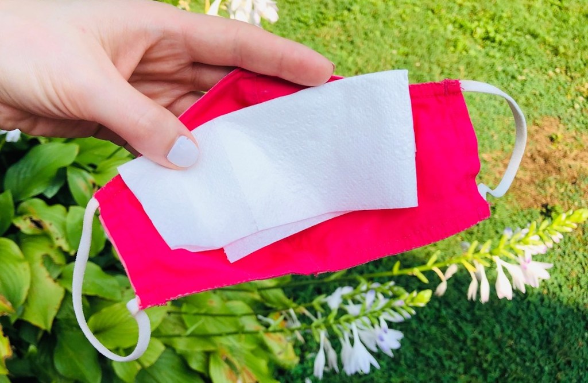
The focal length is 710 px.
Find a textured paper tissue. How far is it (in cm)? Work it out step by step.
Location: (286, 165)
Endpoints: (144, 209), (410, 124)
Size in pixels = √((410 − 144)² + (209 − 124)²) = 279 px
Physical size ≈ 14.7 cm
Distance from the camera = focal length × physical size / size in pixels = 710 × 14.7 / 279 = 37.4 cm
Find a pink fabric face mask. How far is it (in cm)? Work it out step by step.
Location: (312, 242)
Endpoints: (76, 274), (523, 140)
Size in pixels = √((523 − 76)² + (274 − 140)²) = 467 px
Physical size ≈ 25.0 cm
Distance from the camera = focal length × physical size / size in pixels = 710 × 25.0 / 467 = 38.0 cm
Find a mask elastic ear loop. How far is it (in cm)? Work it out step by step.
Location: (77, 296)
Endpoints: (86, 208), (128, 360)
Size in pixels = √((128 − 86)² + (360 − 208)²) = 158 px
Physical size ≈ 7.8 cm
Distance from the camera = focal length × physical size / size in pixels = 710 × 7.8 / 158 = 35.1 cm
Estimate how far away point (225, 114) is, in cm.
37.7
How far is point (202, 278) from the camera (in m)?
0.371
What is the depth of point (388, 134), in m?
0.368
